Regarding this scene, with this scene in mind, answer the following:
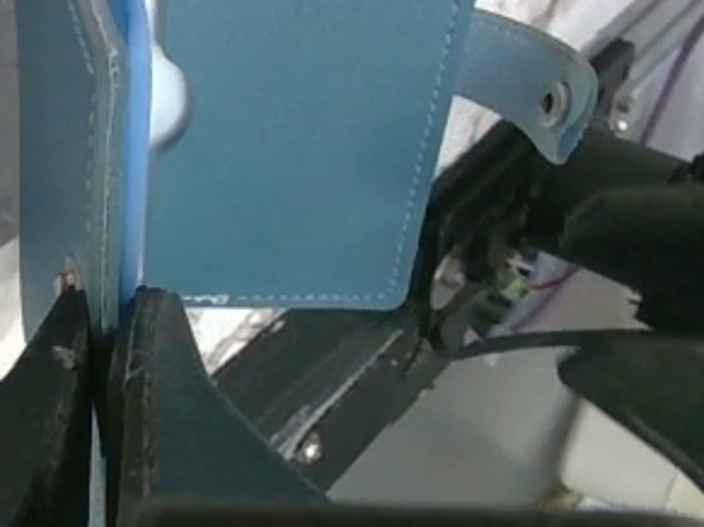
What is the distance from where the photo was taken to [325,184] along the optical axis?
213 millimetres

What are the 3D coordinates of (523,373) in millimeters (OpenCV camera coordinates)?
(100, 65, 669)

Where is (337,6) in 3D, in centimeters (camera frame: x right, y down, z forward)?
(-0.3, -4.7, 18.9)

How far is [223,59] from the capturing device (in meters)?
0.190

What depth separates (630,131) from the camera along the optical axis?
64.3 cm

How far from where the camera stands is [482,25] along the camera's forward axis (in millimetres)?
211

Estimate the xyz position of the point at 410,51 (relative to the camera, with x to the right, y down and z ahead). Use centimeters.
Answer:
(1.0, -4.0, 19.8)

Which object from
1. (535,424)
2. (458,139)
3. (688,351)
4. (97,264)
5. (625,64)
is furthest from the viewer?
(535,424)

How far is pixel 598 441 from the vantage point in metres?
0.818

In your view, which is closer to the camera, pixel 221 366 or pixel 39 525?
pixel 39 525

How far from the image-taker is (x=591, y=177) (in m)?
0.480

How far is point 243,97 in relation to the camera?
0.643 ft

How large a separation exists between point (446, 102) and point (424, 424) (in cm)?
35.5

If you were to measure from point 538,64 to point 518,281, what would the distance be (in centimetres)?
33.8

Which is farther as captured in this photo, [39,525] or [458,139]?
[458,139]

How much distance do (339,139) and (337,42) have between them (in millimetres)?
21

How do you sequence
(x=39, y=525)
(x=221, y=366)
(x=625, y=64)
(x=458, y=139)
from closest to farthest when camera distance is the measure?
(x=39, y=525) → (x=221, y=366) → (x=458, y=139) → (x=625, y=64)

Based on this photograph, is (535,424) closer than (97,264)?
No

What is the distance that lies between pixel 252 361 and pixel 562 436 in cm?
51.8

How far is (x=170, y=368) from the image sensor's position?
110 millimetres

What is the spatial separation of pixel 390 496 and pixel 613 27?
0.262 m

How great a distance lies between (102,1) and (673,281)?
14.4 cm

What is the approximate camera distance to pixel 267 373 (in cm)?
37.0
